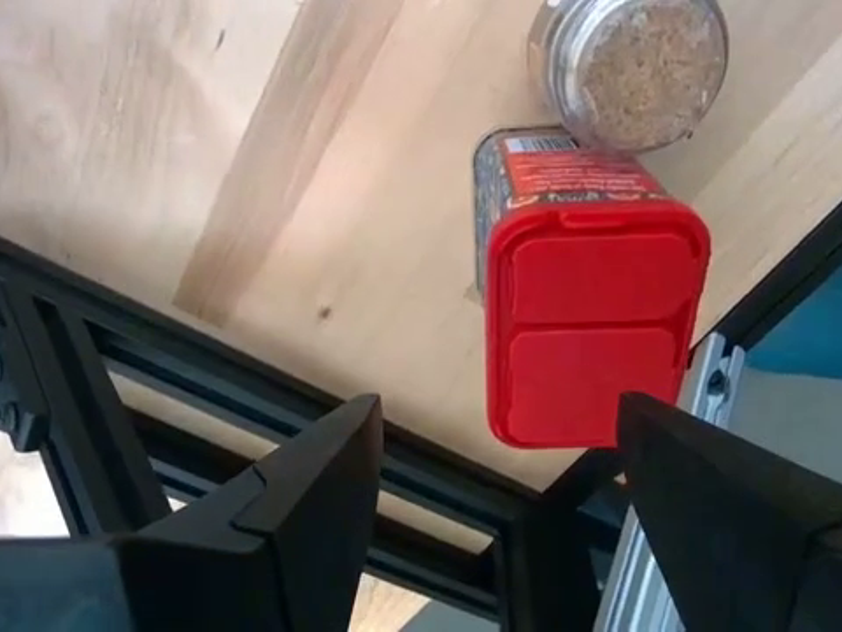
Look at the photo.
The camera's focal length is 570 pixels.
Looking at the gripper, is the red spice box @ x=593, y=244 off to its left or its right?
right
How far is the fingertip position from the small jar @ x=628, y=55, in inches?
around 3.2 in
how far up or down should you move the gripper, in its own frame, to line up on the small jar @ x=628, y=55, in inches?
2.7 in up
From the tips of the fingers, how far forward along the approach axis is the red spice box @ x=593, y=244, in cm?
around 1.9 cm
